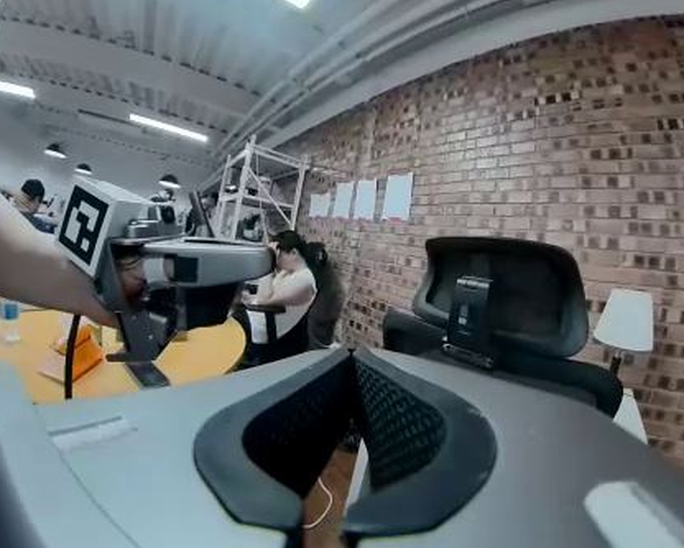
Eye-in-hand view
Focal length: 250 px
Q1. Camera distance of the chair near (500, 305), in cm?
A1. 36.2 centimetres

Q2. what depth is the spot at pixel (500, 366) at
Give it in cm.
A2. 36.5 centimetres

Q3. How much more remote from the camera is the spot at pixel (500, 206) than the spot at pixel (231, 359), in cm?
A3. 24.2 centimetres

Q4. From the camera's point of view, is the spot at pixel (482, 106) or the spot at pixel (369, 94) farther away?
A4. the spot at pixel (369, 94)

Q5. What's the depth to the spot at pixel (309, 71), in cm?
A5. 170.0 centimetres

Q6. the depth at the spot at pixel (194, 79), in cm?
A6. 223.0 centimetres

